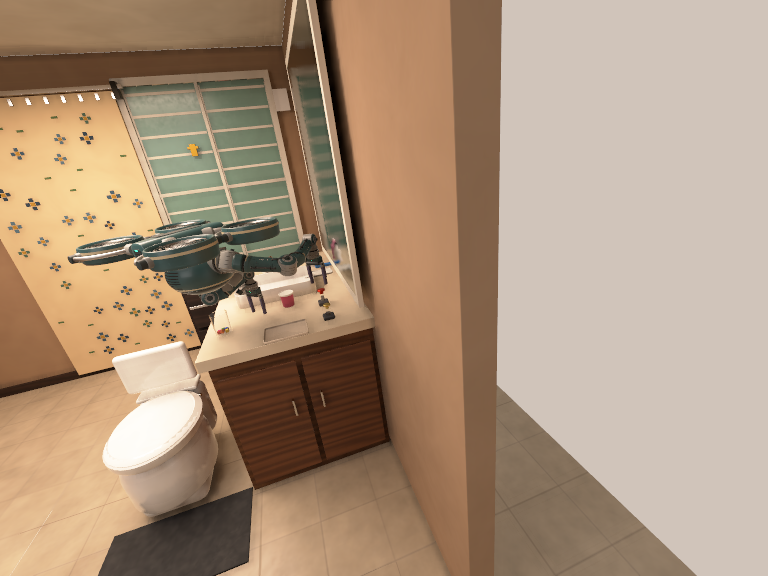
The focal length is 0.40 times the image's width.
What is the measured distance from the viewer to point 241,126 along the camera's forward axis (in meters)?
2.985

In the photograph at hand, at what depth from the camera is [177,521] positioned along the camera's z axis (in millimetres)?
1743

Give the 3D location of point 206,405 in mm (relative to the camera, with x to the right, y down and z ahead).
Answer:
(-1152, 762, 2105)

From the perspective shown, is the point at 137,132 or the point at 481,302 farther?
the point at 137,132

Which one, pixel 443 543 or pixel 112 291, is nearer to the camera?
pixel 443 543

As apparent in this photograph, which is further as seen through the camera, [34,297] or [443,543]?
[34,297]

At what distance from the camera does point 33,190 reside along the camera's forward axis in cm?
264.7

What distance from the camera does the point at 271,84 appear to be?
298.0 cm

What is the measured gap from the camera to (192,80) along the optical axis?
2.751m

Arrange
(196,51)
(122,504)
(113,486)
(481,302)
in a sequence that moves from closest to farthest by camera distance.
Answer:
(481,302)
(122,504)
(113,486)
(196,51)

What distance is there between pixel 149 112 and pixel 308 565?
11.321ft

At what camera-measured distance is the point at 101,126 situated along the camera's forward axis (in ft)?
8.688

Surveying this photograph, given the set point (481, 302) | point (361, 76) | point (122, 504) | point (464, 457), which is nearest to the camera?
point (481, 302)

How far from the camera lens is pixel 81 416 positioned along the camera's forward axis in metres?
2.683

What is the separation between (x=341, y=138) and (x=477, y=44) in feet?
3.380

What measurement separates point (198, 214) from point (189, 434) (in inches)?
85.44

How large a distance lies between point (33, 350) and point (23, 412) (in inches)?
22.97

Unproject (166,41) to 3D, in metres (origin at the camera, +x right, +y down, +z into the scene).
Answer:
(-1.691, -1.917, 2.522)

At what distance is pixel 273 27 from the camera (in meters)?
2.522

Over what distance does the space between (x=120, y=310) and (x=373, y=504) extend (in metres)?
3.006

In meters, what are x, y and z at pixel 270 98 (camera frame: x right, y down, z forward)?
(-1.037, -1.732, 2.965)

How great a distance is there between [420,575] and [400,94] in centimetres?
182.2

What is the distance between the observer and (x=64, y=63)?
2522 mm
